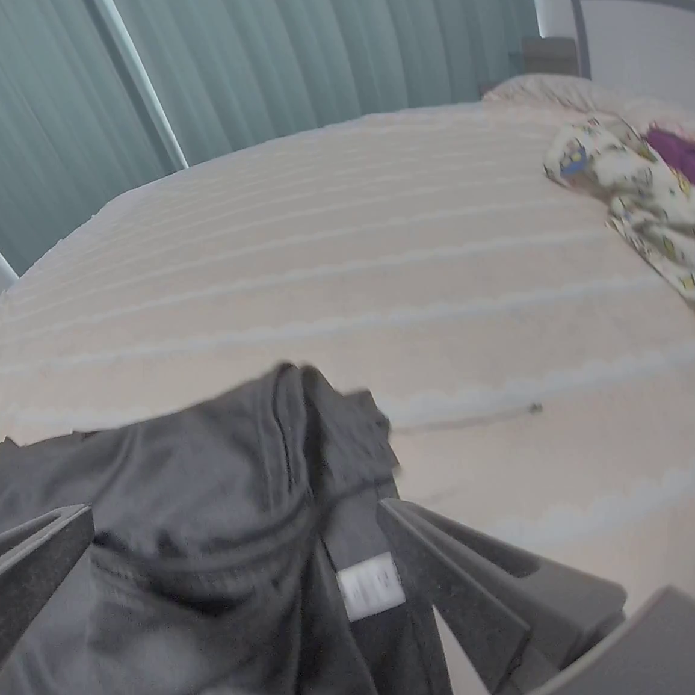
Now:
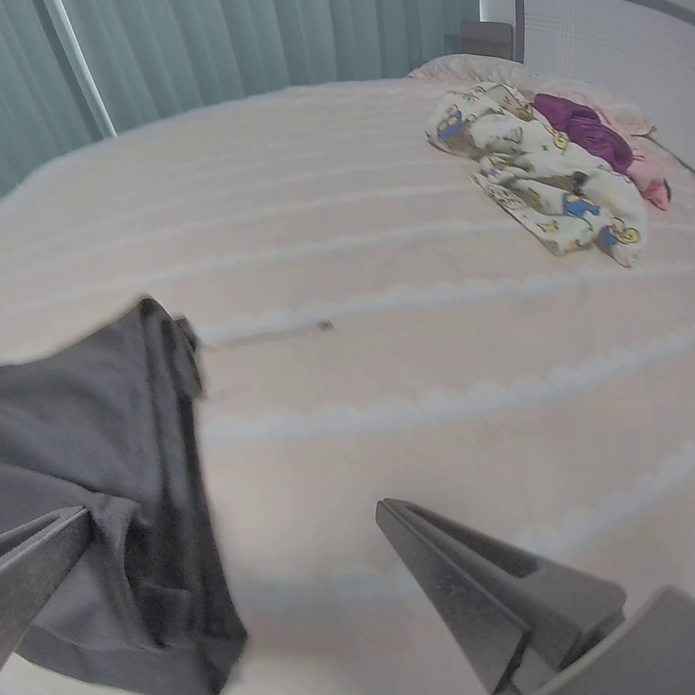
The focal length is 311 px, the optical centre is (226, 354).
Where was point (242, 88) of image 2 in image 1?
[313, 116]
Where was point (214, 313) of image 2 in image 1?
[399, 387]
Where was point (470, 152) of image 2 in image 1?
[592, 189]
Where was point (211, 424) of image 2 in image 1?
hidden
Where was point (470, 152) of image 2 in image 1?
[591, 189]
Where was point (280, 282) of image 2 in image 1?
[466, 348]
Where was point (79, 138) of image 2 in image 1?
[149, 165]
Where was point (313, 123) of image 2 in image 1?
[415, 152]
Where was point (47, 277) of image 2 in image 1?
[152, 318]
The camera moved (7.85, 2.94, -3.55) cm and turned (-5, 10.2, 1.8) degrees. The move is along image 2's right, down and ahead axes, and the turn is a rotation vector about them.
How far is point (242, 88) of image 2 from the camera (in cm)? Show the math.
In image 1: (313, 116)
Lens distortion: too large to triangulate
Depth by eye: about 108.7 cm
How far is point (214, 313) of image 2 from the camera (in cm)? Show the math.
In image 1: (399, 387)
Lens distortion: too large to triangulate
Depth by eye: about 21.9 cm
